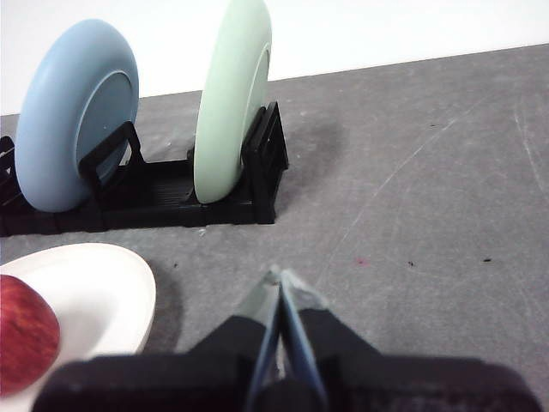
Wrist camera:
Distance between the spot at pixel (x=348, y=145) and the spot at pixel (x=151, y=23) please
Report lengths in centimeters. No need to be exact. Just the number.
50
does the spot at pixel (x=348, y=145) exceed 28 cm in distance from the camera
(Y/N)
Y.
The spot at pixel (x=487, y=315): less than 46 cm from camera? (Y/N)
Y.
I'd like the distance from the camera to the spot at pixel (x=172, y=196). Report lengths in centimeters. No need to be exact. Just the number.
43
What is the true 3D distance from the spot at pixel (x=361, y=84) to the spot at pixel (x=172, y=196)? Report lengths in centimeters. No need to be exact. Just the number.
38
Compare the depth of the spot at pixel (x=151, y=23) and the spot at pixel (x=124, y=116); which is closer to the camera?
spot at pixel (x=124, y=116)
